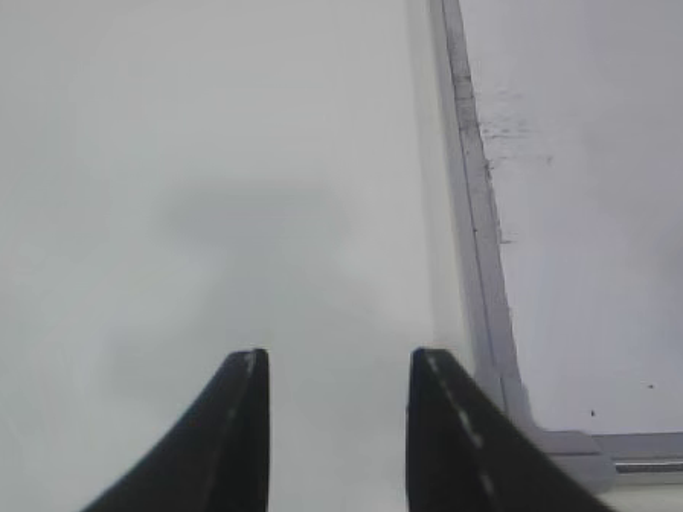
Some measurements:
How far do you reckon point (168, 40) is from point (2, 203)?
Options: 0.15 m | 0.29 m
-> 0.15 m
How far from the camera would you say point (168, 40) is?
Options: 0.98 m | 0.47 m
-> 0.47 m
Say which is more distant from the camera: point (572, 211) or point (520, 25).
Options: point (520, 25) | point (572, 211)
-> point (520, 25)
Measure the straight-line distance from point (572, 211) to point (520, 25).
Options: 0.56 m | 0.28 m | 0.07 m | 0.14 m
-> 0.14 m
